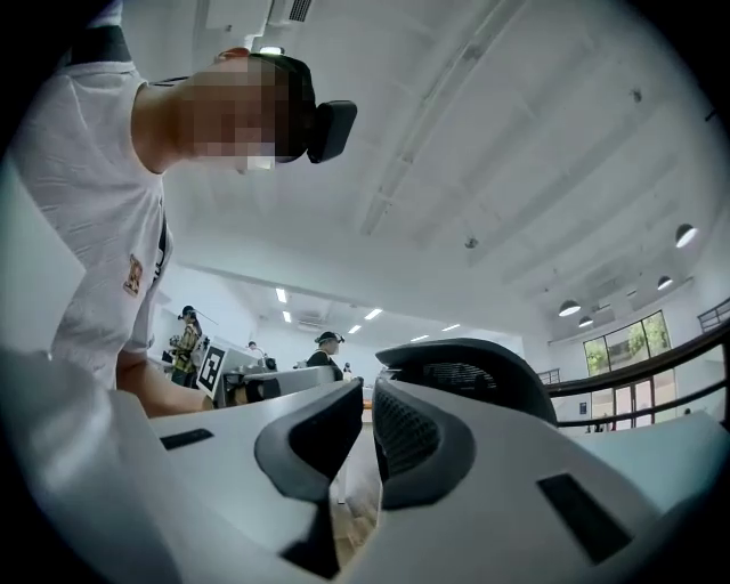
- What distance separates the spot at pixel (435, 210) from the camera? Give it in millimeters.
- 2961 mm
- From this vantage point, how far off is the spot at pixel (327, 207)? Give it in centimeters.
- 303 cm
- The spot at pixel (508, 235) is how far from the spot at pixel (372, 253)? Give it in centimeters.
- 307 cm
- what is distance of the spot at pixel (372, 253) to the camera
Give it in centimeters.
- 352 cm
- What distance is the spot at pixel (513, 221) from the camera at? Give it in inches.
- 109 in
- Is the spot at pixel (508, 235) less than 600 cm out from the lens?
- Yes
